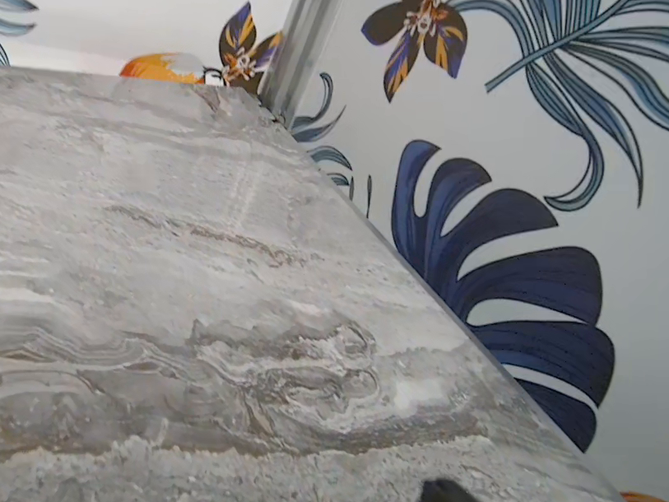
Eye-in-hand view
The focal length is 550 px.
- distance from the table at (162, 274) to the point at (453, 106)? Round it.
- 10 in.
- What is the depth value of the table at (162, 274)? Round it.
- 12 in.
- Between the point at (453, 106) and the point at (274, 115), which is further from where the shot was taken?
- The point at (274, 115).
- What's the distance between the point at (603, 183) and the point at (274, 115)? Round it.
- 11 in.
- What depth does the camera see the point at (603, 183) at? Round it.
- 14 in.
